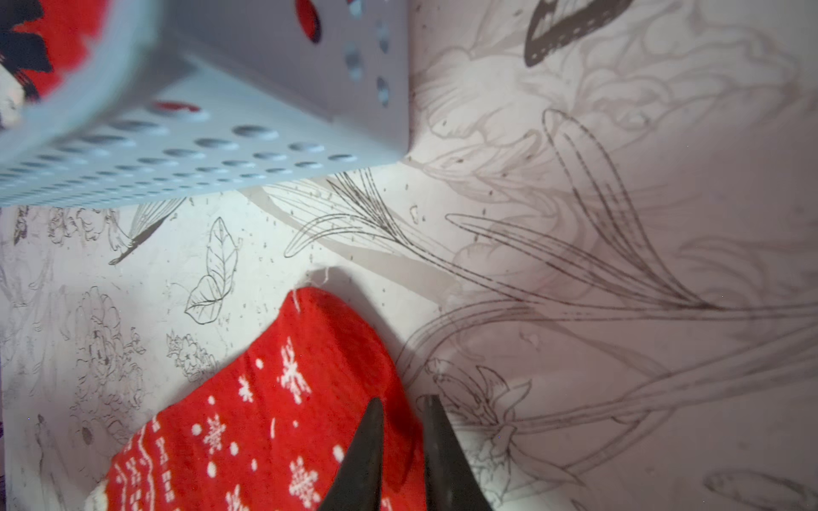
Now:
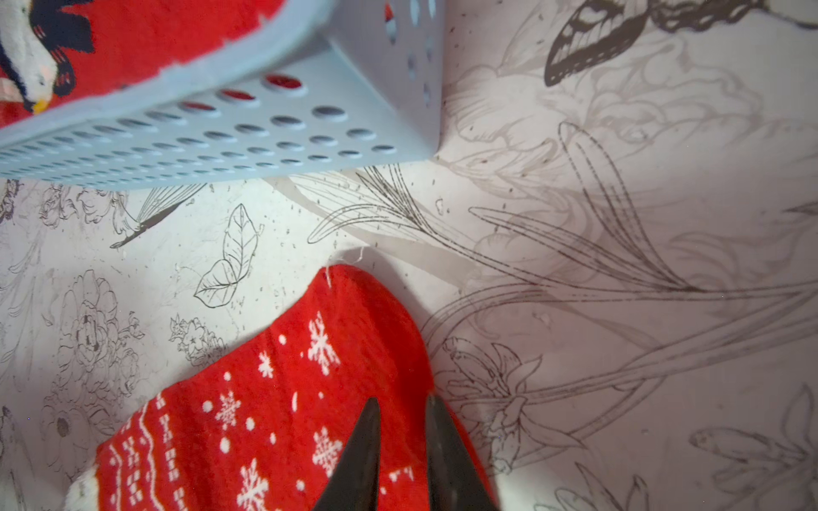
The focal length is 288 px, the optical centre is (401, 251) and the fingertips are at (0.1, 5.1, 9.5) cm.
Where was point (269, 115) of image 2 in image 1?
[190, 138]
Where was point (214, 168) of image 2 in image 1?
[180, 186]
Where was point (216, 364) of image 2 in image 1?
[201, 388]
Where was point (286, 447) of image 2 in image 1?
[265, 475]
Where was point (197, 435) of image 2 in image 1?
[188, 458]
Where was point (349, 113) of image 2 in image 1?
[277, 129]
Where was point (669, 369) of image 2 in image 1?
[680, 401]
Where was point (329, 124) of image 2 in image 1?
[262, 142]
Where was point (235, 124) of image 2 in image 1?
[162, 150]
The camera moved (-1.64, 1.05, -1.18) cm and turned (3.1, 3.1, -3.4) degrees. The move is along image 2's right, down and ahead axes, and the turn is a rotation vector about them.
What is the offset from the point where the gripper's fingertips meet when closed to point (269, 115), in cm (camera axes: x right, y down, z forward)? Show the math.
Same point in image 1: (190, 138)
Lens distortion: small
Without the rotation = (190, 138) rotated by (-3.1, -3.1, 3.4) degrees = (177, 138)
Parallax in x = 177 - 269 = -92 px
Pixels from centre = 177 - 401 = -224 px
Depth = (focal length * move right - pixels from centre * move ahead) / parallax = (288 * (-1.64) - (-224) * (-1.18)) / (-92) = (-472.32 - 264.32) / (-92) = -736.64 / (-92) = 8.0 cm
Right of the camera ~ -3.7 cm
Down from the camera ~ -3.5 cm
Offset = (right, down, depth) - fingertips = (-3.7, -3.5, 8.0) - (0.1, 5.1, 9.5) = (-3.8, -8.6, -1.5) cm
If I closed now, would that point be between the fingertips? no
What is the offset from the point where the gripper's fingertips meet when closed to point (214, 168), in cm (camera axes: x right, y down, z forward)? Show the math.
Same point in image 1: (180, 186)
Lens distortion: small
Without the rotation = (180, 186) rotated by (-3.1, -3.1, 3.4) degrees = (161, 186)
Parallax in x = 161 - 214 = -53 px
Pixels from centre = 161 - 401 = -240 px
Depth = (focal length * move right - pixels from centre * move ahead) / parallax = (288 * (-1.64) - (-240) * (-1.18)) / (-53) = (-472.32 - 283.2) / (-53) = -755.52 / (-53) = 14.3 cm
Right of the camera ~ -9.3 cm
Down from the camera ~ -3.8 cm
Offset = (right, down, depth) - fingertips = (-9.3, -3.8, 14.3) - (0.1, 5.1, 9.5) = (-9.4, -8.9, 4.8) cm
If I closed now, would that point be between the fingertips? no
